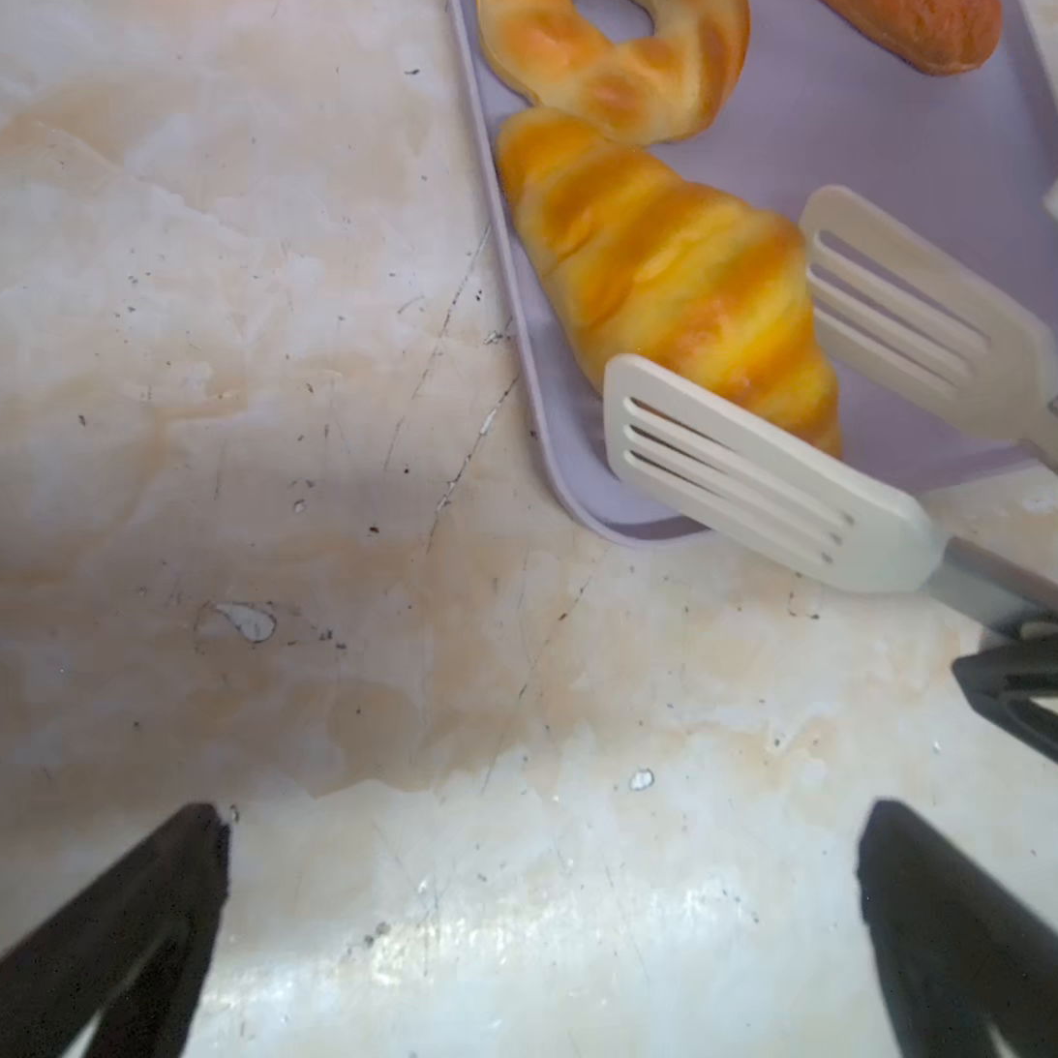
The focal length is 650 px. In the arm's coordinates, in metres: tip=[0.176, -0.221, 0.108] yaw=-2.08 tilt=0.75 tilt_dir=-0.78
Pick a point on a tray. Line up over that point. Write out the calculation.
Tray: pixel (854, 127)
Where the gripper would land: (447, 748)
Error right in the image: about 0.160 m
Error up in the image: about 0.224 m
Image right, in the arm's axes = (cos(yaw), sin(yaw)) = (cos(-2.08), sin(-2.08)) = (-0.487, -0.873)
Image up, in the arm's axes = (-sin(yaw), cos(yaw)) = (0.873, -0.487)
Move = error right * image right + error up * image up = 0.160 * (-0.487, -0.873) + 0.224 * (0.873, -0.487) = (0.118, -0.249) m
Target = tip + move = (0.176, -0.221) + (0.118, -0.249) = (0.294, -0.470) m
Distance to move = sqrt(0.118^2 + (-0.249)^2) = 0.276 m
Lined up to begin with (within 0.02 m)? 0.276 >= 0.02, so no
